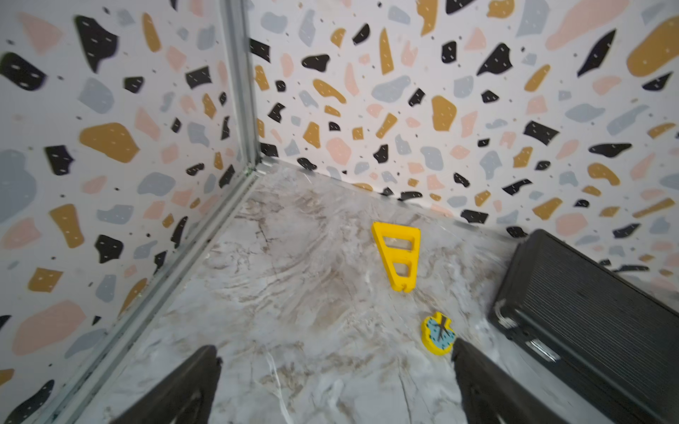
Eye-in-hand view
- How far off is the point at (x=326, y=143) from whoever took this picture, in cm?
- 51.8 centimetres.
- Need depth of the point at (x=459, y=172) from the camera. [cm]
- 48.5 centimetres.
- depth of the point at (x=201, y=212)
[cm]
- 46.0 centimetres.
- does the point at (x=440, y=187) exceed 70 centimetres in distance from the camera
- No.
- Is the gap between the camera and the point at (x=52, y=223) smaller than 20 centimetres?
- No.
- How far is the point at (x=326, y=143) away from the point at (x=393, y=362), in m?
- 0.403 metres.
